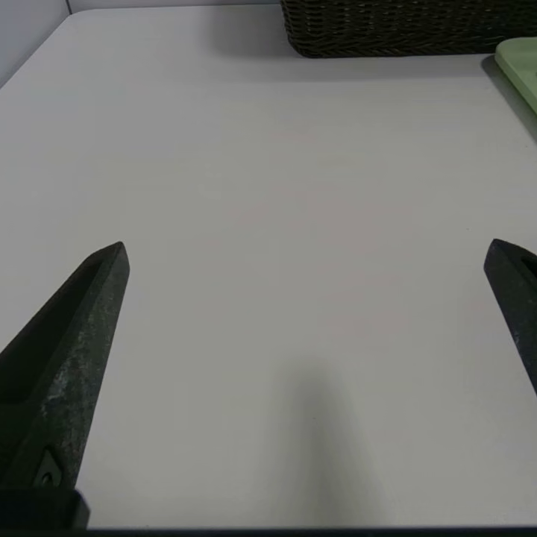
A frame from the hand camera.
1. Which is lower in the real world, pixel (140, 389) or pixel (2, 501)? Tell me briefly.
Pixel (140, 389) is lower.
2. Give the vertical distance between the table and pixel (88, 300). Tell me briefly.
It's 4.5 in up.
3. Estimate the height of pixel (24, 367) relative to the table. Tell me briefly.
Its height is 4.6 in.
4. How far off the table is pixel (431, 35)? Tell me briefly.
Its height is 0.7 in.
